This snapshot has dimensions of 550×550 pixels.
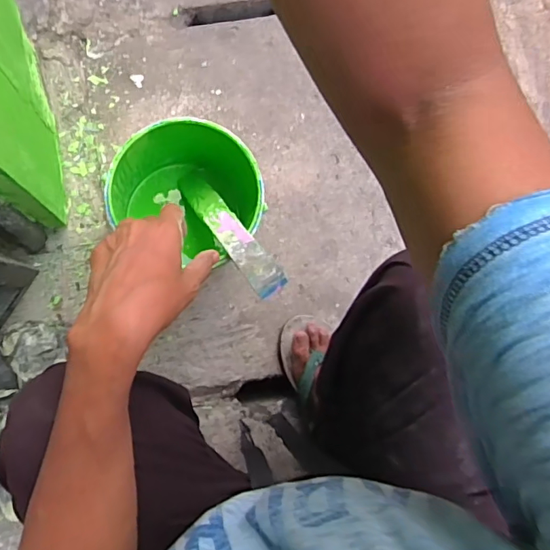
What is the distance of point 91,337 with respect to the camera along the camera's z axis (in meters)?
0.29

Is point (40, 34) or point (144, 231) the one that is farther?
point (40, 34)

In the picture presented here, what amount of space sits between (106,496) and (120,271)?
0.15 meters

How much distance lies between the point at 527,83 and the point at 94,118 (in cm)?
84.0

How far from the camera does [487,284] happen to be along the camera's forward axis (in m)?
0.19

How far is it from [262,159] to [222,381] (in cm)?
34.7

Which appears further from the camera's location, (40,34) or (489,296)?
(40,34)

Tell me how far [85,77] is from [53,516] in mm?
638

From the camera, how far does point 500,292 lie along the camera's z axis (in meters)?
0.19

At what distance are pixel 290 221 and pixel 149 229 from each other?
17.52 inches

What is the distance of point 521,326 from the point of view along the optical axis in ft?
0.60

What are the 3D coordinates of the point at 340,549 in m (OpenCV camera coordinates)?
(0.027, 0.129, 0.255)

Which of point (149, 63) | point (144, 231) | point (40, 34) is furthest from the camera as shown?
point (149, 63)

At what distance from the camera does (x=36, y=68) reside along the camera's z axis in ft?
1.99

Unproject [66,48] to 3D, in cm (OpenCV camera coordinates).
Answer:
(-32.9, -35.7, 69.7)

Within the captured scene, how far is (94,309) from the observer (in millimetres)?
295

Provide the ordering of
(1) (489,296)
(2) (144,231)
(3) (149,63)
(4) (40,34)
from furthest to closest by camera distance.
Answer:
(3) (149,63), (4) (40,34), (2) (144,231), (1) (489,296)

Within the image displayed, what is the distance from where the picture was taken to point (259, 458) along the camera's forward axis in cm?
54.0

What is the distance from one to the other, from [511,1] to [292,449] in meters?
0.96

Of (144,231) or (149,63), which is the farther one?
(149,63)

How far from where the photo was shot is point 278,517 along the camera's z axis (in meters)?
0.30

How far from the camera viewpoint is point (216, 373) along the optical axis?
737mm

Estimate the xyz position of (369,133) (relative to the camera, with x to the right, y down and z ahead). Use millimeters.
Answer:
(43, -69, 239)
